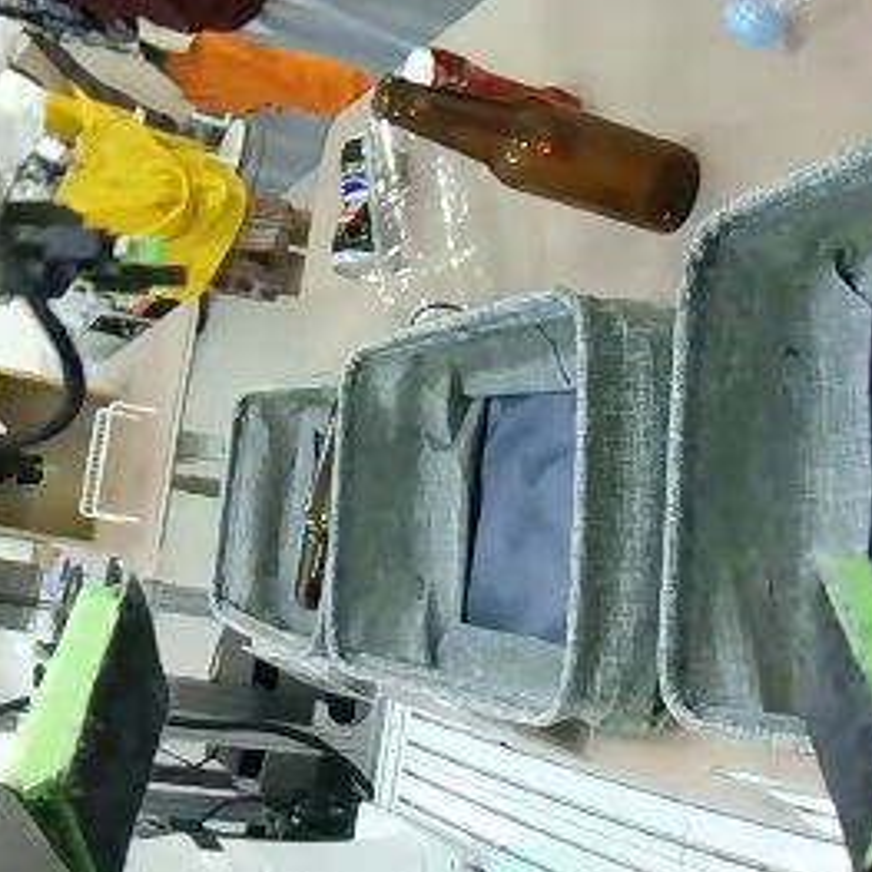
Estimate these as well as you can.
**Question:** How wide do my fingers need to spread to hold the brown bottle near <558, 154>?
**Answer:** around 50 mm

**Question:** length the brown bottle near <558, 154> please
**Answer:** around 194 mm

**Question:** From where the camera stands, is the dark can near <353, 227> or the brown bottle near <558, 154> closer?
**Answer:** the brown bottle

**Question:** How far apart, point to point, are the brown bottle near <558, 154> and the dark can near <353, 227>?
**Answer:** around 567 mm

